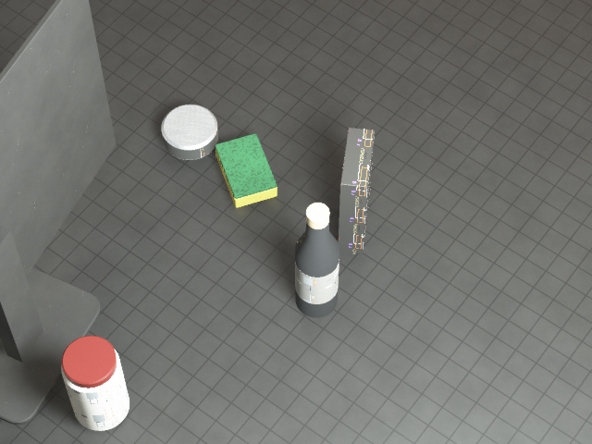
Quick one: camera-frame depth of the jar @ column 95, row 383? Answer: 6.0 feet
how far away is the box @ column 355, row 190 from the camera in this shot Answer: 6.4 feet
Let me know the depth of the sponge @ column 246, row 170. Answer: 7.0 feet
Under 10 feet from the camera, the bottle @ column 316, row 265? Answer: Yes
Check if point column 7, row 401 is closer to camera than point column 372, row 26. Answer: Yes
